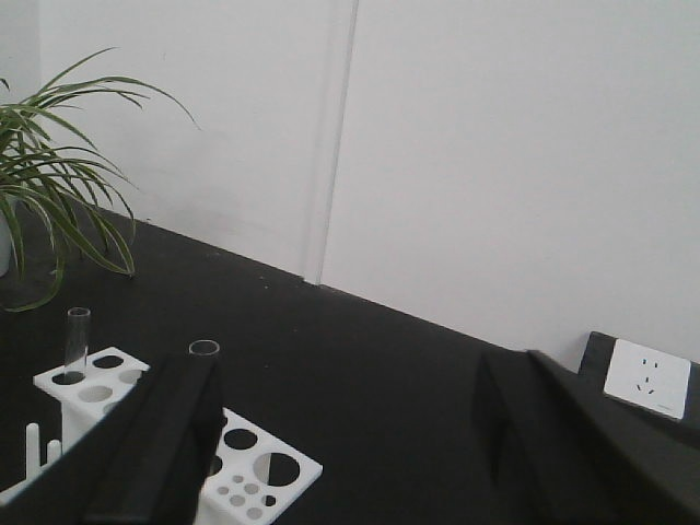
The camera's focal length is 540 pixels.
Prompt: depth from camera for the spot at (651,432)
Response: The spot at (651,432) sits about 8.1 cm away.

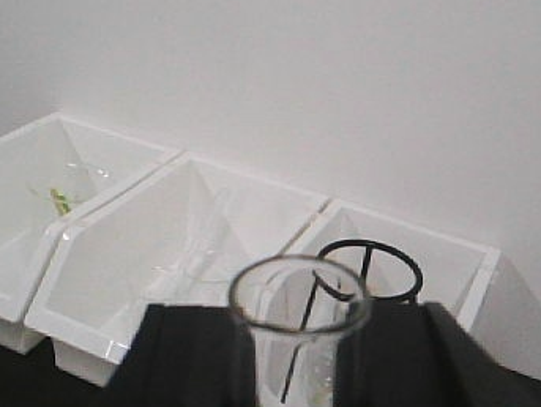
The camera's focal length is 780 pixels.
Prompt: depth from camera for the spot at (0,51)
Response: The spot at (0,51) sits about 83.0 cm away.

